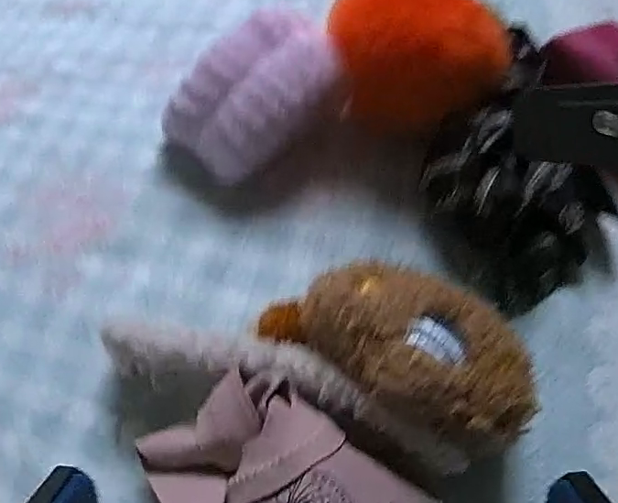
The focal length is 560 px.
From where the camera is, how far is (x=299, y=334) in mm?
147

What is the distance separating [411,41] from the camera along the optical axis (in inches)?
7.78

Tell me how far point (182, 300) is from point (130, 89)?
4.87 inches

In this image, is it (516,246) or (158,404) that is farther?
(516,246)

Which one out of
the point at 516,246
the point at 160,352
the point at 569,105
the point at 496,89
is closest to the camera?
the point at 569,105

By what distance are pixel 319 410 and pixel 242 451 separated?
2.2 centimetres

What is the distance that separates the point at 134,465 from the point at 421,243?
4.85 inches

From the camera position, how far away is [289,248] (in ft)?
0.650

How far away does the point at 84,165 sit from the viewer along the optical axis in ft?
0.723

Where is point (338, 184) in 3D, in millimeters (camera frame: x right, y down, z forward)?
(11, -26, 218)

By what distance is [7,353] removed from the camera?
0.167 metres

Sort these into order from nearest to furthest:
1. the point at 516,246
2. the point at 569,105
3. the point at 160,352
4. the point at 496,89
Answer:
the point at 569,105 → the point at 160,352 → the point at 516,246 → the point at 496,89

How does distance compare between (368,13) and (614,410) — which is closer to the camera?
(614,410)

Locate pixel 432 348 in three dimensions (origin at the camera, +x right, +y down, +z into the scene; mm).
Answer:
(30, 23, 135)

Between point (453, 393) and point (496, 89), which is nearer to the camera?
point (453, 393)

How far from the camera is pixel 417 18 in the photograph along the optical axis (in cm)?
19.9

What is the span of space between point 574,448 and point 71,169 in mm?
214

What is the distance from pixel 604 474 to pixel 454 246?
0.095m

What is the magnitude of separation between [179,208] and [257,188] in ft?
0.100

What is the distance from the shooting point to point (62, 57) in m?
0.272

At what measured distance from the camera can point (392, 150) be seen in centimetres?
23.1

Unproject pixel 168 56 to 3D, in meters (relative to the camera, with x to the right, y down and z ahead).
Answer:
(-0.071, -0.100, 0.269)

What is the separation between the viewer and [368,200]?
213 millimetres
